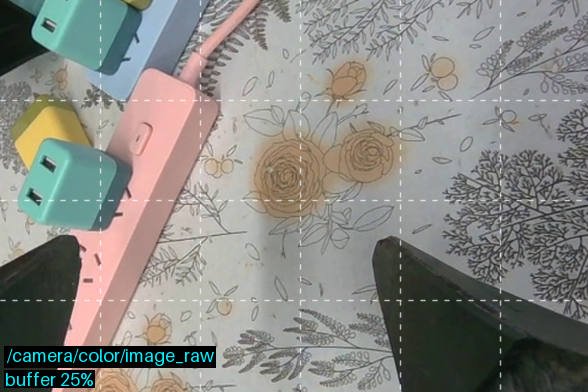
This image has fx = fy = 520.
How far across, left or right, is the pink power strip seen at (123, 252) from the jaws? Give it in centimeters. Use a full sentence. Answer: Relative to the jaws, the side-to-side position of the pink power strip seen at (123, 252) is 5.7 centimeters to the left.
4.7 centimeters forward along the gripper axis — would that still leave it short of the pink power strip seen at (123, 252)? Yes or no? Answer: yes
